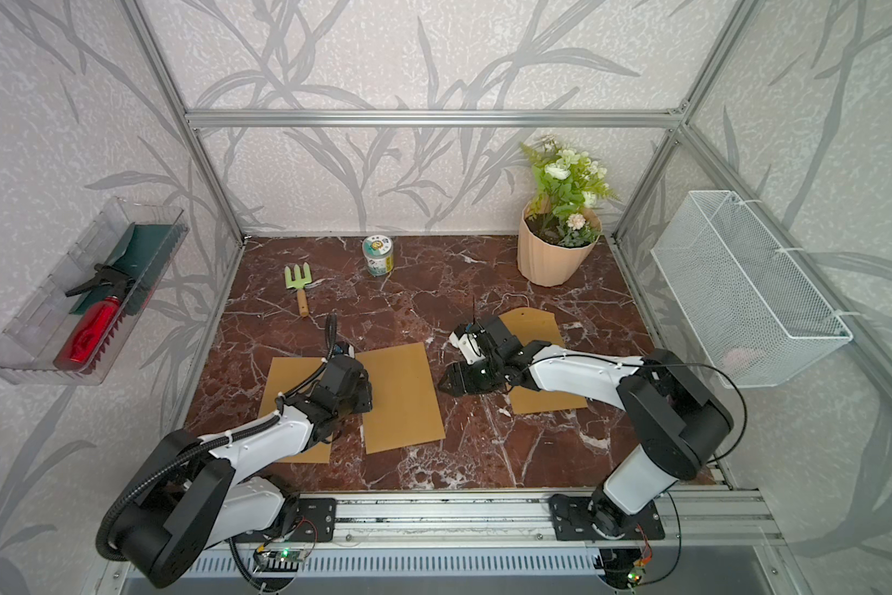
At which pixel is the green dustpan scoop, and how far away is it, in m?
(146, 245), 0.763 m
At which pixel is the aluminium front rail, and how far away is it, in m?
(696, 522), 0.755 m
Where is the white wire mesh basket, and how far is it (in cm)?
(766, 325), 62.2 cm
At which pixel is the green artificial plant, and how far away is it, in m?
(570, 186), 0.928 m
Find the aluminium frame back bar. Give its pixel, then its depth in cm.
(673, 118), 95.3 cm
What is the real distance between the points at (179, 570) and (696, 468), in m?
0.572
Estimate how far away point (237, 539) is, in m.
0.723
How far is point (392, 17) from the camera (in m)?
0.820
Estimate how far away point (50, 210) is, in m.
0.627
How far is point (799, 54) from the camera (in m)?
0.701
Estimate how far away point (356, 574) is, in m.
0.703
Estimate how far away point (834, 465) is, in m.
0.640
